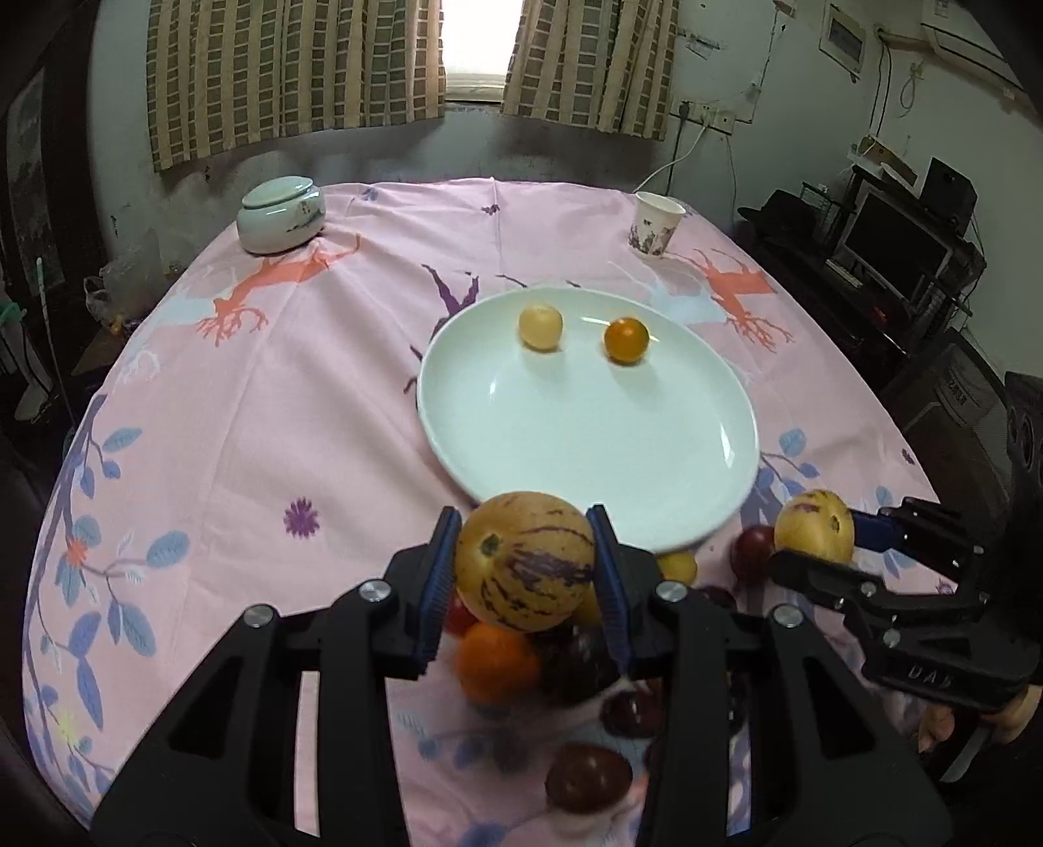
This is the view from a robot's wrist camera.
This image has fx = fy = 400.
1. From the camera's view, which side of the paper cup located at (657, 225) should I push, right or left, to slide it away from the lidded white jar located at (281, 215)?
left
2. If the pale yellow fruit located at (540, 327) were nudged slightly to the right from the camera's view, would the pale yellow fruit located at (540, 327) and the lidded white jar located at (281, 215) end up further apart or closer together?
further apart
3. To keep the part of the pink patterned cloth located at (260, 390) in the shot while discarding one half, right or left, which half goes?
right
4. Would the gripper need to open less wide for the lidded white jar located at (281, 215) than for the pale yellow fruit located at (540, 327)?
no
